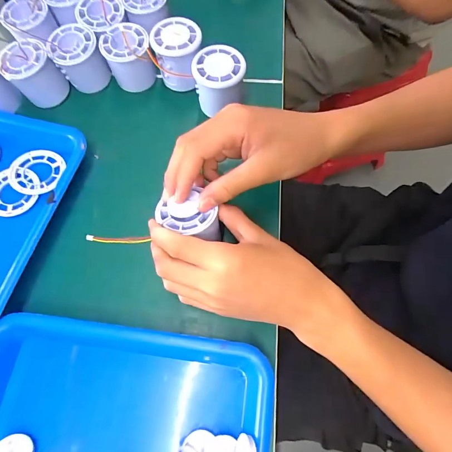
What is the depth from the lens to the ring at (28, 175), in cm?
35.1
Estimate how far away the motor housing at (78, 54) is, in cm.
38.1
